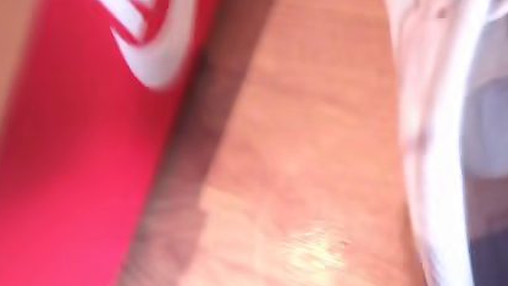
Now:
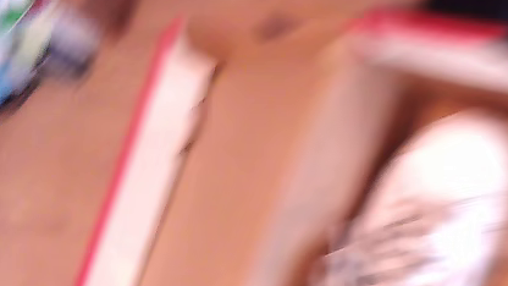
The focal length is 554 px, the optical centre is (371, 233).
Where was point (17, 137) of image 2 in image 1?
out of view
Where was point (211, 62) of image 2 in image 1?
out of view
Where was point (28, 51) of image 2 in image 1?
out of view
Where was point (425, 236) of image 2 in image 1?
out of view
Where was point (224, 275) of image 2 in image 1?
out of view
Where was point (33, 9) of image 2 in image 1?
out of view
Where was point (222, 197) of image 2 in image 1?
out of view
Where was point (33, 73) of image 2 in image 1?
out of view
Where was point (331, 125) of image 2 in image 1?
out of view
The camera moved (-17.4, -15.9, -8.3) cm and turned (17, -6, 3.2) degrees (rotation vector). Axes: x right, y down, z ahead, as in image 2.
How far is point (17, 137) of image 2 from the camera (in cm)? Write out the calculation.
In image 1: out of view, so can't triangulate
Depth ≈ 56.3 cm
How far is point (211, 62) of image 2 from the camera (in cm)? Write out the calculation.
In image 1: out of view, so can't triangulate
Depth ≈ 47.2 cm
